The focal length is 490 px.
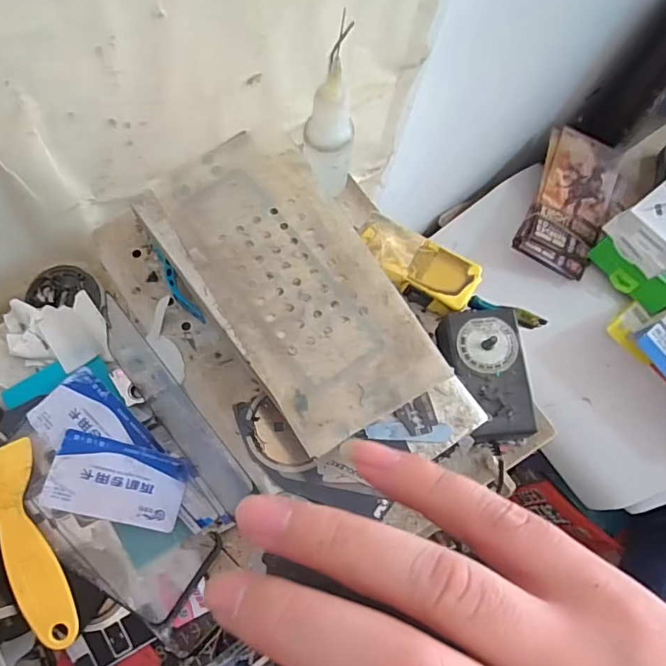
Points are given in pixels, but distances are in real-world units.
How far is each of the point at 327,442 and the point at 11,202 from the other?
32.0 centimetres

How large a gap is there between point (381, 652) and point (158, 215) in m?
0.232

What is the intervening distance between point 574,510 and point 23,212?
1.058 m

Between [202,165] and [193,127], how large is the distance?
18.6 centimetres

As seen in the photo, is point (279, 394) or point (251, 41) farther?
point (251, 41)

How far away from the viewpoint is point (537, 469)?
3.430 feet

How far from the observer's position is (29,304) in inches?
14.17

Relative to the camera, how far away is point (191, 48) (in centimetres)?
38.4

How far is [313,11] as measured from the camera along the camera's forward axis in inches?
17.13

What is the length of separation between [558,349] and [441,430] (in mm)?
683

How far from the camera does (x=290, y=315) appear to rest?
246mm

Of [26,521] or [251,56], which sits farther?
[251,56]

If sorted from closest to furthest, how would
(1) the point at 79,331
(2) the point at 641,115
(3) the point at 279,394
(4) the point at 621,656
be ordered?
(4) the point at 621,656
(3) the point at 279,394
(1) the point at 79,331
(2) the point at 641,115

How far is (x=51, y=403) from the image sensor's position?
0.311 meters

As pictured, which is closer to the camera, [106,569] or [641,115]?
[106,569]

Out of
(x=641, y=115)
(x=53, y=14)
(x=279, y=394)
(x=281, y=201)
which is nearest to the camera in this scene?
(x=279, y=394)

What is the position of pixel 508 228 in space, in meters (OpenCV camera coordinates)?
(0.287, -0.162, 0.922)

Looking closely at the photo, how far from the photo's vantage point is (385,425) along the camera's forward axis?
0.281m

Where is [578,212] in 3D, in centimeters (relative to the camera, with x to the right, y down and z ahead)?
(38.5, -17.9, 89.7)

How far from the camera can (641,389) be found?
840mm

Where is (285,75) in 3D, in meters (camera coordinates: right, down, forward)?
(-0.046, -0.212, 0.464)

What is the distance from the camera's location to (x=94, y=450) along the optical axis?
30.1 cm

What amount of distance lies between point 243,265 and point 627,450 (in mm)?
826
